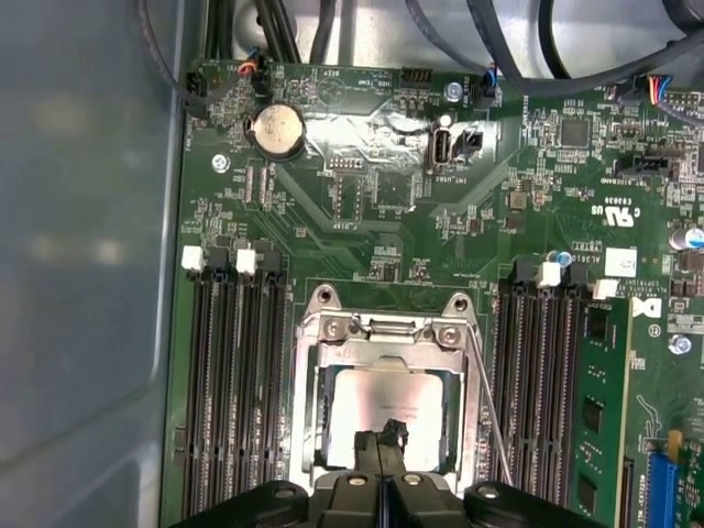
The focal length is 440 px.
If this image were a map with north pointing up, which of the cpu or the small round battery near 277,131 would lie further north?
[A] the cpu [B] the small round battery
[B]
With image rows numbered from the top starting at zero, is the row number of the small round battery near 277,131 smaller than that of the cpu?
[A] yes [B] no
[A]
